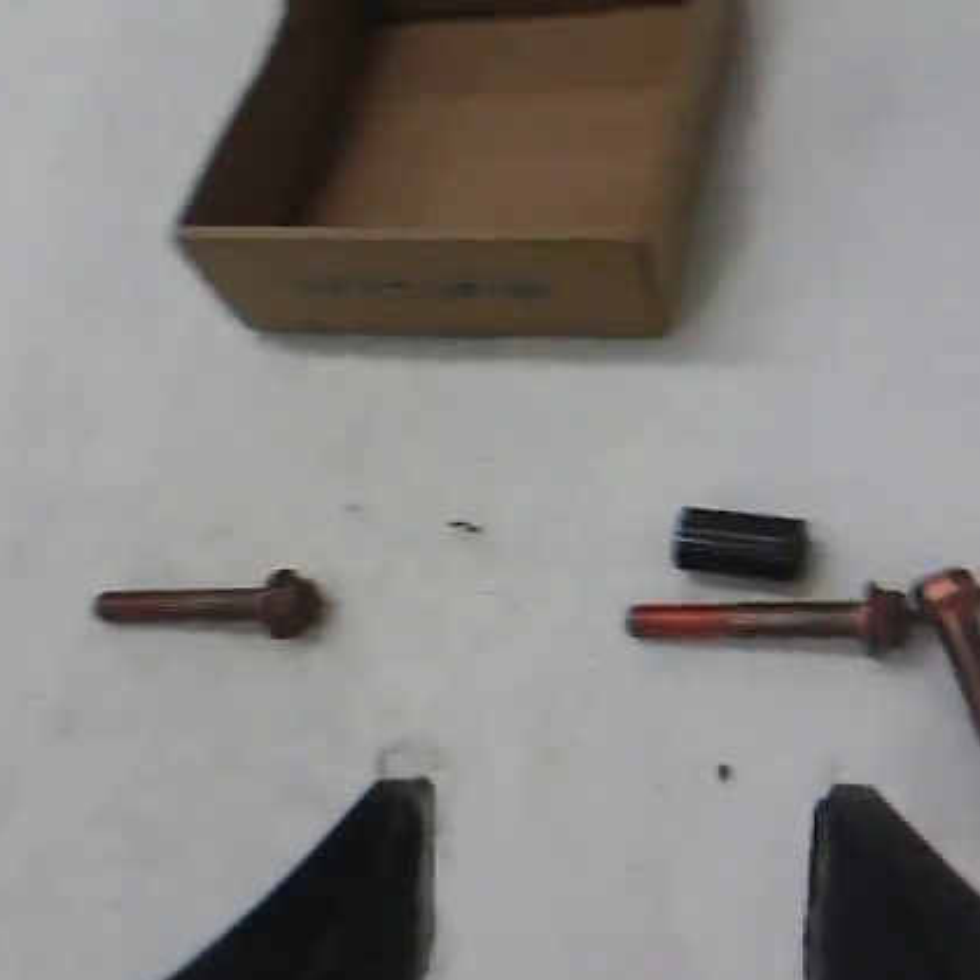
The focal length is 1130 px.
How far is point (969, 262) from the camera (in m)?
0.335
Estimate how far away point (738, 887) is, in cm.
27.5
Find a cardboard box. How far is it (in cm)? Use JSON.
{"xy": [465, 166], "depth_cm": 39.4}
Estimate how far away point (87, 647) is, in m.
0.350
